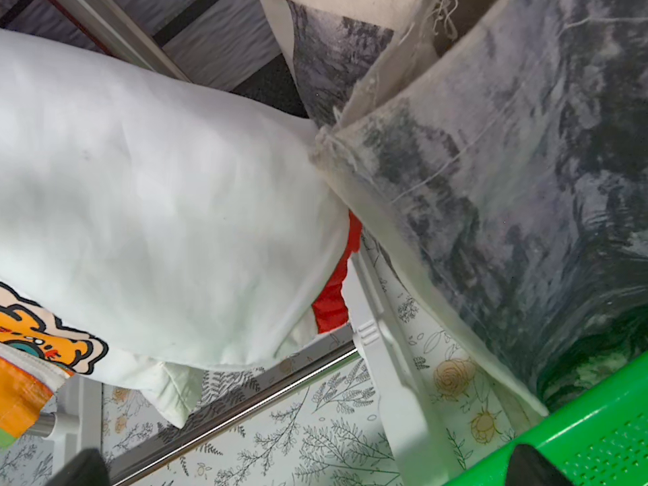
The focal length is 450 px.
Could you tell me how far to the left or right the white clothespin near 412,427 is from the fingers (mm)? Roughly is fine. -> 78 millimetres to the right
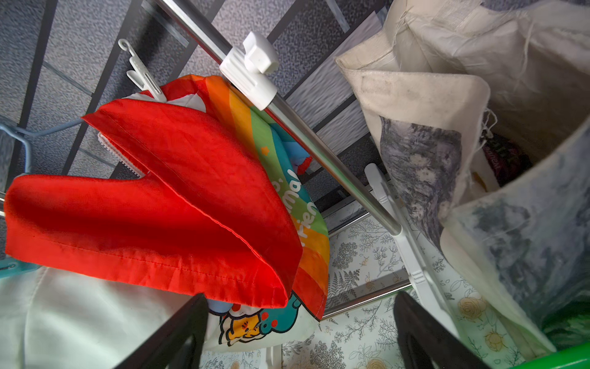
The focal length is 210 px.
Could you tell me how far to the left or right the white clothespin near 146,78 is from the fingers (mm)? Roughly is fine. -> 198 millimetres to the left
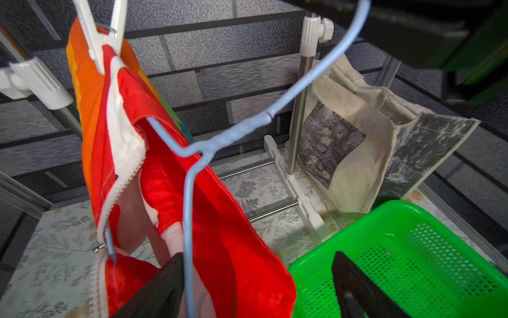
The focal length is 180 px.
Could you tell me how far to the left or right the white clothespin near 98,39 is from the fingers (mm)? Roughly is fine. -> 108 millimetres to the left
